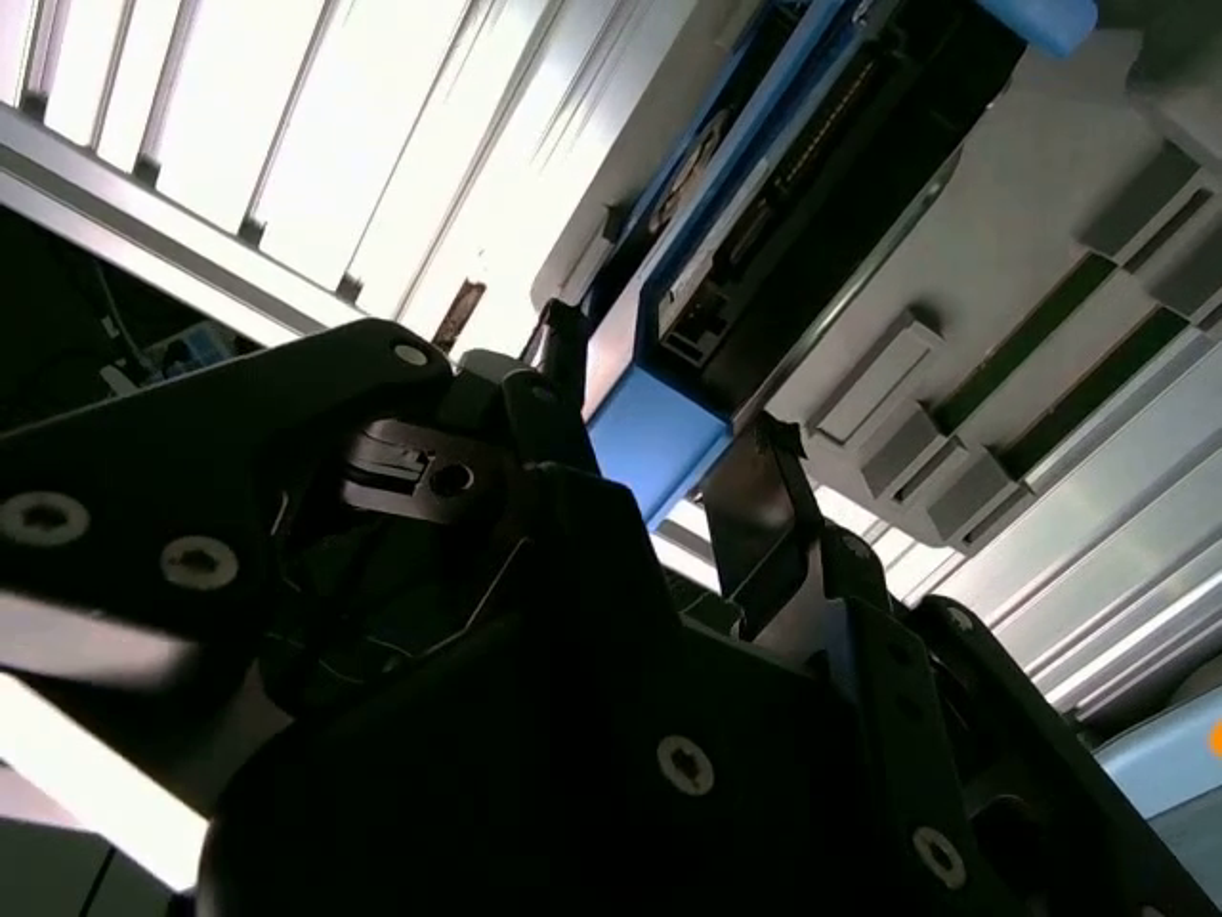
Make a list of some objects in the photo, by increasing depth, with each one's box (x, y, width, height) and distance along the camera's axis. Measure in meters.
1. light blue plastic object: [588, 365, 145, 166], 0.130 m
2. light blue plastic object: [1096, 688, 126, 132], 0.342 m

